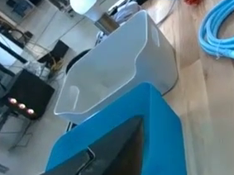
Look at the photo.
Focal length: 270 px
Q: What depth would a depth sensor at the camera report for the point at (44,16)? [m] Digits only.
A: 5.51
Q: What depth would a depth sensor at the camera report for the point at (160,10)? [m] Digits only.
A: 0.63
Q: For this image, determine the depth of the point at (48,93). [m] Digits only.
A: 3.86
